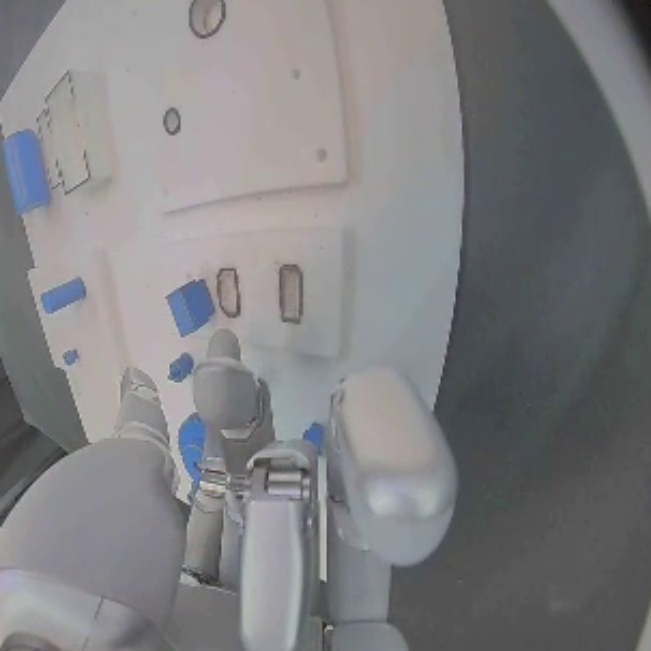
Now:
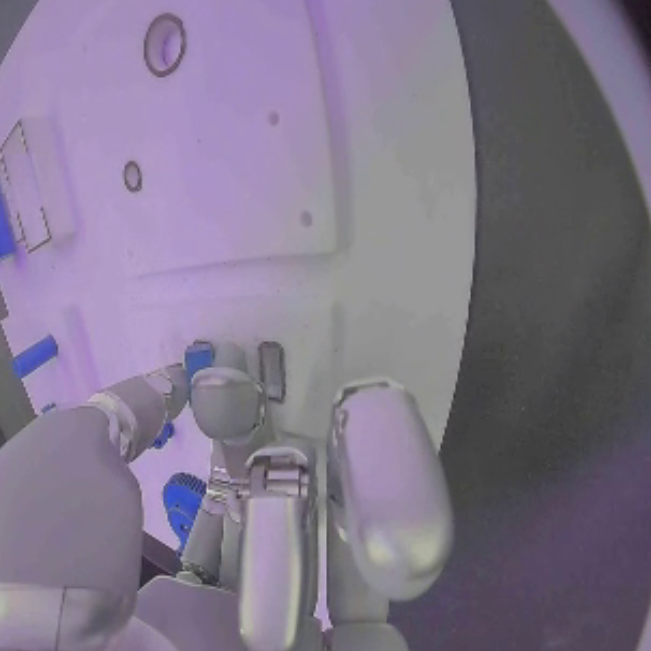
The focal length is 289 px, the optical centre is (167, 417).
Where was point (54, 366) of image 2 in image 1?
[81, 308]
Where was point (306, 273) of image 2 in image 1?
[321, 205]
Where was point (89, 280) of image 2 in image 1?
[122, 221]
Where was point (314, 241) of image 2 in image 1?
[329, 174]
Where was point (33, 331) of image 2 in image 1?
[61, 274]
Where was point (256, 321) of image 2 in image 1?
[277, 246]
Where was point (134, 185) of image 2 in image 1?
[173, 129]
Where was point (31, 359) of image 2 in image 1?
[57, 299]
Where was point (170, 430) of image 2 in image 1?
[191, 366]
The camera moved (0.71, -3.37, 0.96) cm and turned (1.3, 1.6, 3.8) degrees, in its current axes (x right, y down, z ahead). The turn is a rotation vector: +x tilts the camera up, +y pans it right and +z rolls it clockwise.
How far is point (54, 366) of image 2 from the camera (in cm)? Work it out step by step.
Same point in image 1: (81, 308)
Lens distortion: too large to triangulate
Estimated depth ≈ 25.4 cm
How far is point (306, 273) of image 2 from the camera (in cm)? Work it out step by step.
Same point in image 1: (321, 205)
Lens distortion: too large to triangulate
Estimated depth ≈ 10.2 cm
